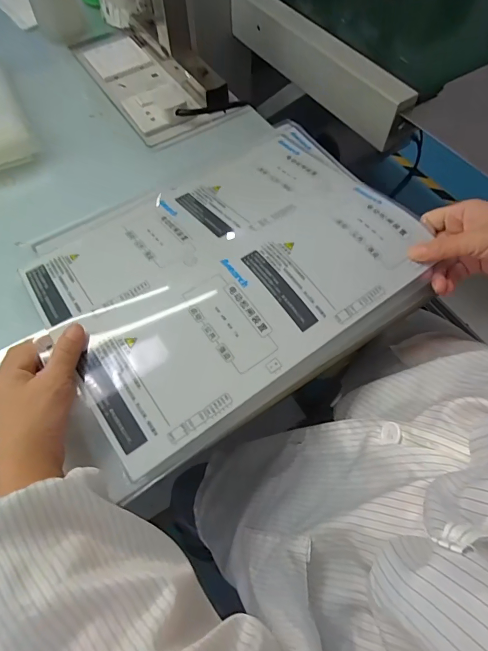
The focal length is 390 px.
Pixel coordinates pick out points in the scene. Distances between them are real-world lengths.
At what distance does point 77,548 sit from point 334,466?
8.58 inches

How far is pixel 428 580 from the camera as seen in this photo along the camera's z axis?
0.145 metres

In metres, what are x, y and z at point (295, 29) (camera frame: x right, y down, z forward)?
(0.082, -0.472, 0.612)

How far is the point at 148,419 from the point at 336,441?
0.173m

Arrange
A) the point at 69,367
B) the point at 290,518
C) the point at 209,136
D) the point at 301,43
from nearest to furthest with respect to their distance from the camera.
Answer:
1. the point at 69,367
2. the point at 290,518
3. the point at 209,136
4. the point at 301,43

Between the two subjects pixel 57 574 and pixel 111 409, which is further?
pixel 111 409

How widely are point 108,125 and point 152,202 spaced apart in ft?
0.629

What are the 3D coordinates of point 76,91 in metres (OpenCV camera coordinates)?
(-0.261, -0.366, 0.600)

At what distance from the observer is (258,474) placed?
0.461m

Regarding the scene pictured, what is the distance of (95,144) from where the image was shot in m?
0.545

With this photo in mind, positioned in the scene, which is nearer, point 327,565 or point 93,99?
point 327,565

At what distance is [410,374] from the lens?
14.10 inches

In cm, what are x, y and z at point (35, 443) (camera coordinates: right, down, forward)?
(-14.7, 8.3, 27.6)

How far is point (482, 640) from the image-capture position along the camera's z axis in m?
0.116

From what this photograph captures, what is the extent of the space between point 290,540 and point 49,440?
8.40 inches

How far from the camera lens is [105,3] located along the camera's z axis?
2.155 feet

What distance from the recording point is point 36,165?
0.519 meters

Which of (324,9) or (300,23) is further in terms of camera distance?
(324,9)

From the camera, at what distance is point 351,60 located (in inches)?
22.17

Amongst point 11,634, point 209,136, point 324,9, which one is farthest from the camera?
point 324,9

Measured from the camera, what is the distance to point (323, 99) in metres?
0.632

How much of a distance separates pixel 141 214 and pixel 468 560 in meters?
0.421

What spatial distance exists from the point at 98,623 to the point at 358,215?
399mm
